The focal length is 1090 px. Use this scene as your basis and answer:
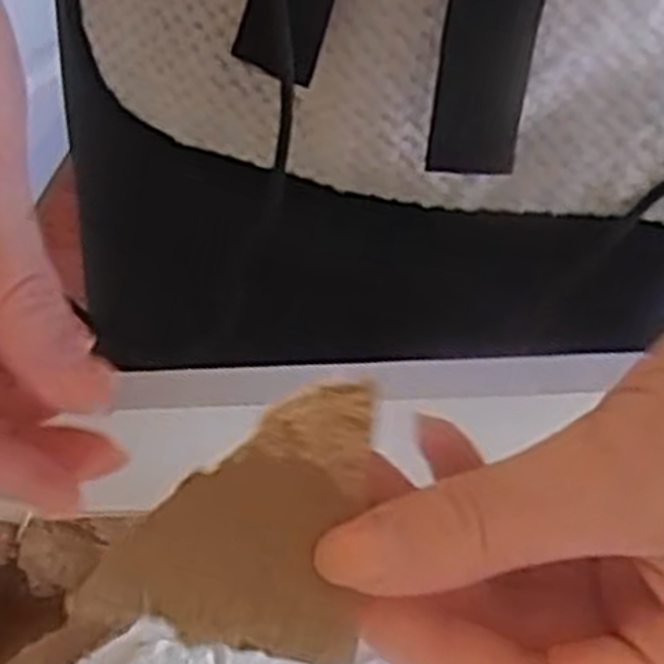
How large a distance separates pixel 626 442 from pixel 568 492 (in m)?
0.013

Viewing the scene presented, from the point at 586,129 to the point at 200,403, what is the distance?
0.219 metres

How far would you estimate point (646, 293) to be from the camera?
47.9 cm

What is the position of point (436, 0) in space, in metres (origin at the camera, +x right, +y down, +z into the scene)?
(0.035, -0.113, 0.385)

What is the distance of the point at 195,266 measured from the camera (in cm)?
47.0

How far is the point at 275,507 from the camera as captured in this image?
217mm

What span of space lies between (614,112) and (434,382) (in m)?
0.185

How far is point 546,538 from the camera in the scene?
19.5cm

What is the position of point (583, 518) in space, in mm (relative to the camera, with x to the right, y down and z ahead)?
(43, 32, 193)

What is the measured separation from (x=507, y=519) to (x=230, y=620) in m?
0.054

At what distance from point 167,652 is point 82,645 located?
2.4 centimetres

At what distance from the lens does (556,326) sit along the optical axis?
48.5cm

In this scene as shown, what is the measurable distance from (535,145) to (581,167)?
20 mm

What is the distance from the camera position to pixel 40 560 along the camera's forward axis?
0.299 meters

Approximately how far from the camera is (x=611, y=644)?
0.201 meters

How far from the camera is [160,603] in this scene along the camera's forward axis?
0.202 meters

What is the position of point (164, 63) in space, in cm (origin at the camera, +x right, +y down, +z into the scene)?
(-6.9, -10.9, 44.4)

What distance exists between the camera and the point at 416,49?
401mm
